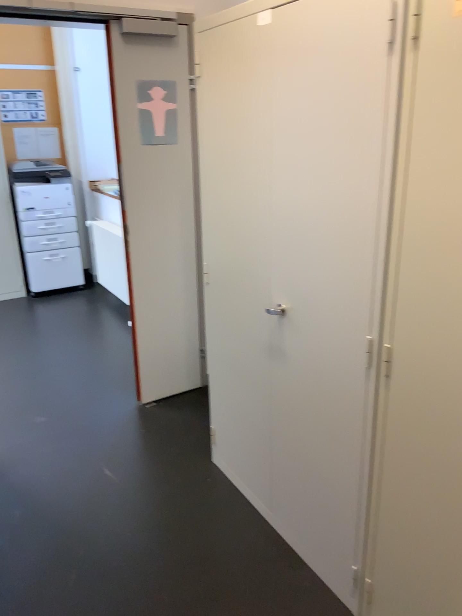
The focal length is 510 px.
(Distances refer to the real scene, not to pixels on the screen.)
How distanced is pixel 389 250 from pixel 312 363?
50 cm

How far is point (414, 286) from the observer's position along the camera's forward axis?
1216 millimetres

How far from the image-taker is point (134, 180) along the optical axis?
261cm

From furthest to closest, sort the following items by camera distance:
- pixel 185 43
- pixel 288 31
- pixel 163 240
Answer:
pixel 163 240 → pixel 185 43 → pixel 288 31

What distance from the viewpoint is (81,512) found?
216 centimetres

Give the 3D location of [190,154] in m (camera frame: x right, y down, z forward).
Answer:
(-0.21, -0.78, 2.74)

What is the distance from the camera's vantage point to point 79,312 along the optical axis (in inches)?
176

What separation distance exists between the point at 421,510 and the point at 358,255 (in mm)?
681

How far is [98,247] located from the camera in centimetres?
457

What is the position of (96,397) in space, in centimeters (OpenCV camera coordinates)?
(-80, 58, 309)

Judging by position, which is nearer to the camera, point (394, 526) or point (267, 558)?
point (394, 526)

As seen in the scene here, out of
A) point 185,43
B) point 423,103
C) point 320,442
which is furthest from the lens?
point 185,43

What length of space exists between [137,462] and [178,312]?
2.93 ft

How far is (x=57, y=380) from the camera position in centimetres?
330

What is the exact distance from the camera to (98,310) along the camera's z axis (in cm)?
452

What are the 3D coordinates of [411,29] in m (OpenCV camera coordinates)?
(0.38, -0.58, 1.09)

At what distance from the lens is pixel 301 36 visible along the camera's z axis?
4.52 ft

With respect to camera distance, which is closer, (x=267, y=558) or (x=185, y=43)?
(x=267, y=558)

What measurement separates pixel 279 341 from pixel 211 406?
28.7 inches

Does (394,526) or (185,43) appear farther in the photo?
(185,43)

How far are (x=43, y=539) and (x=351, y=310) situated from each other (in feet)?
5.04

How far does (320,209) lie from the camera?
4.75ft

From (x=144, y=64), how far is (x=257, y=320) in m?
1.45
